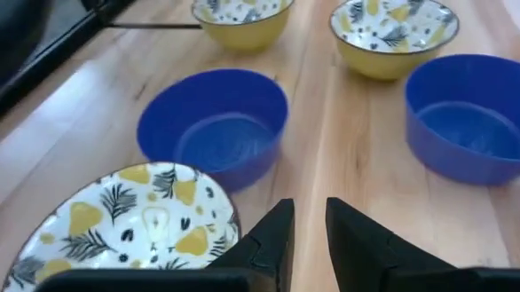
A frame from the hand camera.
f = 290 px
Which is it in the photo: is the blue bowl at 488,105 up or down from the pear-print bowl at 148,218? Format: JSON
=> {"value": "up"}
Relative to the pear-print bowl at 148,218, is the gripper on the right or the left in this photo? Format: JSON
=> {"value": "right"}
In the frame, is the blue bowl at 488,105 to the right or to the left of the pear-print bowl at 148,218? Format: JSON
=> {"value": "right"}
Does the gripper overshoot the pear-print bowl at 148,218 with its fingertips when it advances 3cm in its pointing direction? Format: JSON
=> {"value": false}
